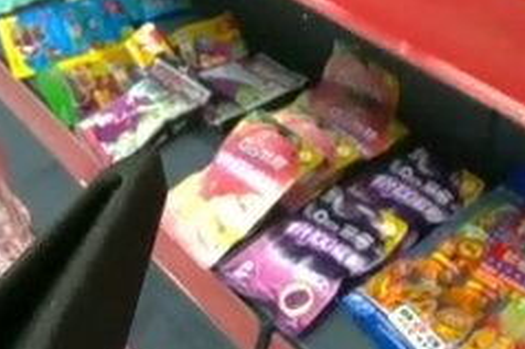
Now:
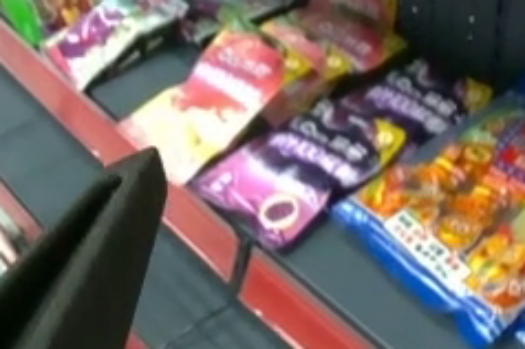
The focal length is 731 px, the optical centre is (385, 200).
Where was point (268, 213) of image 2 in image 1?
[286, 300]
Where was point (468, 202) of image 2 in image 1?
[462, 295]
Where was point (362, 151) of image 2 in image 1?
[369, 239]
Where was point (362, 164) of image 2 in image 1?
[369, 253]
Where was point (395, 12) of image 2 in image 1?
[398, 98]
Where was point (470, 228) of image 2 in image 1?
[464, 321]
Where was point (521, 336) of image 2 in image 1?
out of view
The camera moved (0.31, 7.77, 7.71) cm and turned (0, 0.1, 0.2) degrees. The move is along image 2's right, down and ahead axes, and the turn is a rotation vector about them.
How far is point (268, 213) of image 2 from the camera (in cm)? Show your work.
In image 1: (286, 300)
Lens distortion: small
With the camera's turn undone = (286, 300) rotated by (0, -0.1, -0.2) degrees = (285, 300)
Disparity in y = 300 - 213 = 87 px
Pixels from centre = 300 - 200 = 100 px
Depth = (focal length × move down - pixels from centre × move ahead) / disparity = (731 × 7.77 - 100 × 7.71) / 87 = (5679.87 - 771) / 87 = 4908.87 / 87 = 56.4 cm
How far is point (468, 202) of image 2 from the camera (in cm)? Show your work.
In image 1: (462, 295)
Lens distortion: small
With the camera's turn undone = (462, 295) rotated by (0, -0.1, -0.2) degrees = (461, 295)
Disparity in y = 295 - 202 = 93 px
Pixels from centre = 295 - 200 = 95 px
Depth = (focal length × move down - pixels from centre × move ahead) / disparity = (731 × 7.77 - 95 × 7.71) / 93 = (5679.87 - 732.45) / 93 = 4947.42 / 93 = 53.2 cm
